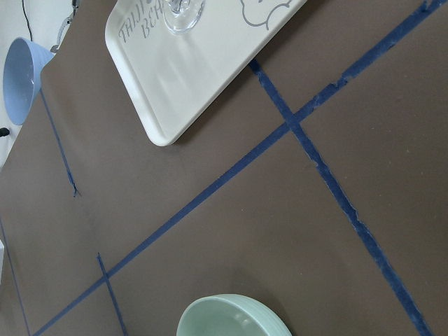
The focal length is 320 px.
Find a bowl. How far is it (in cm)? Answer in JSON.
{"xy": [222, 314], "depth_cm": 33.3}
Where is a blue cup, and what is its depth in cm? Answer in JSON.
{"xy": [26, 59], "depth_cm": 76.0}
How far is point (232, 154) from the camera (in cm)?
34.8
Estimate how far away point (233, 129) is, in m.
0.345
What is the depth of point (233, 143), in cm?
34.6
